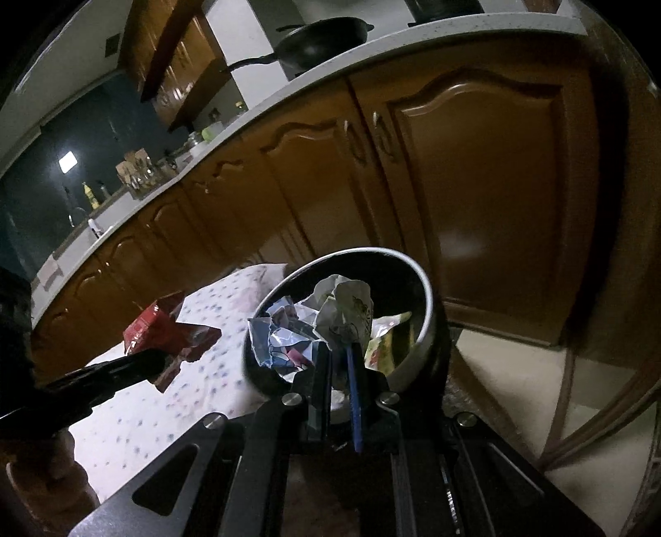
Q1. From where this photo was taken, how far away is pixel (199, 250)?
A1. 58.2 in

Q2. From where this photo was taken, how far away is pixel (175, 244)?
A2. 53.1 in

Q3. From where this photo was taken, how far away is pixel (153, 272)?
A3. 49.9 in

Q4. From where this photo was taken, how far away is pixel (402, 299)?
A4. 11.4 in

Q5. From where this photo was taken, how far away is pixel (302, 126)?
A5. 21.0 in

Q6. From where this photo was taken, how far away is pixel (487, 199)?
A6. 15.8 in

